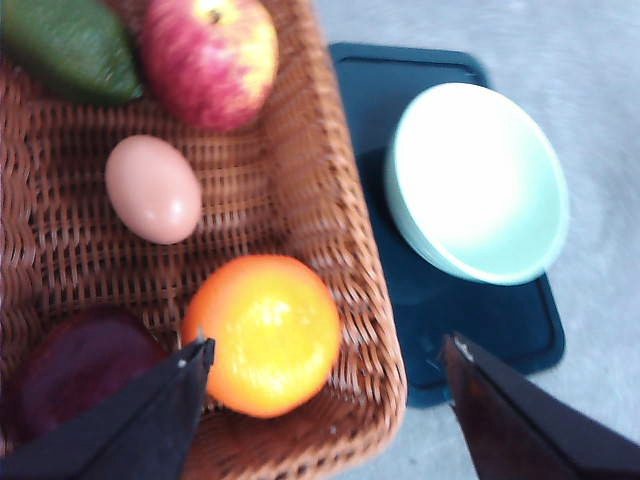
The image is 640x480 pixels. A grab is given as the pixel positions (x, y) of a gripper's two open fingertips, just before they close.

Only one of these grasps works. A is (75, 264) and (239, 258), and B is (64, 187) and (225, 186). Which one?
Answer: B

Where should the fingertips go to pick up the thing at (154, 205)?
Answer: [[91, 222], [206, 181]]

